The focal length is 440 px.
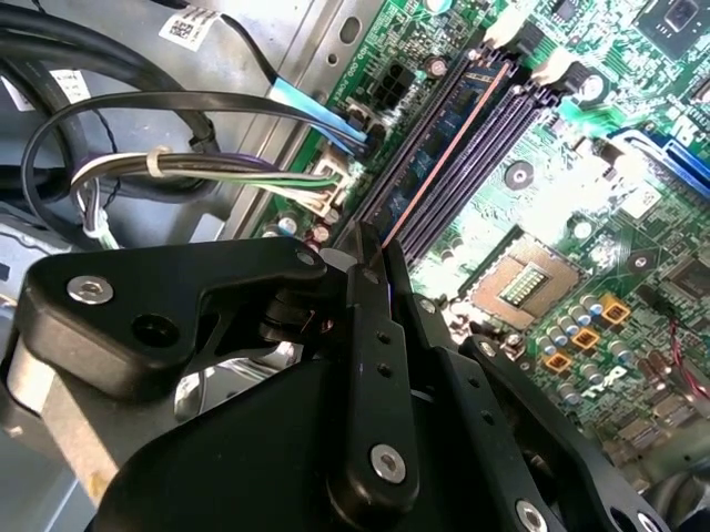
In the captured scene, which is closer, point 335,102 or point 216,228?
point 335,102

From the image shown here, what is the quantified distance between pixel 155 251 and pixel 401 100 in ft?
0.352

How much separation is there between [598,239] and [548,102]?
0.075 meters

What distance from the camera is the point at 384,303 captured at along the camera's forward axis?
11.1 centimetres

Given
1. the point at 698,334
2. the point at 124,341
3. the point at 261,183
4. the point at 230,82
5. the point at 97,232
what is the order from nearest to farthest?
the point at 124,341, the point at 261,183, the point at 97,232, the point at 230,82, the point at 698,334

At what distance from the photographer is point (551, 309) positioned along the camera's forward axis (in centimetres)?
21.1

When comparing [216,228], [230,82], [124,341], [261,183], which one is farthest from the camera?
[216,228]

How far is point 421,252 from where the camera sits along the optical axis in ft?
0.618

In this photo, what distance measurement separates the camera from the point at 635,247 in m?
0.195

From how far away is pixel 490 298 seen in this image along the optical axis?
20.7cm

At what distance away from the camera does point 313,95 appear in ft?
0.557

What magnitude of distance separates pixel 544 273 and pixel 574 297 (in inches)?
0.93

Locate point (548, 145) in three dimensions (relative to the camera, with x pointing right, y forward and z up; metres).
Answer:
(0.077, 0.172, 0.047)

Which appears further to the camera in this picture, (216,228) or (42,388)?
(216,228)

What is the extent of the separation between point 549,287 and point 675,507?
0.113m

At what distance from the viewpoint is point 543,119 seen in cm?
16.6

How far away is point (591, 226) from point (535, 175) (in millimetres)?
38

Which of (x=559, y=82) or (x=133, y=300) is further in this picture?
(x=559, y=82)

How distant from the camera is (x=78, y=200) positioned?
139mm

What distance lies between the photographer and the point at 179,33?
0.470ft

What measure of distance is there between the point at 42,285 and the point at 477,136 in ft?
0.476

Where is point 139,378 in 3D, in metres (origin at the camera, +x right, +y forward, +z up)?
(-0.032, 0.064, -0.017)

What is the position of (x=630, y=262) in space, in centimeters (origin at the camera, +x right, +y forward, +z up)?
(12.7, 19.9, 0.1)
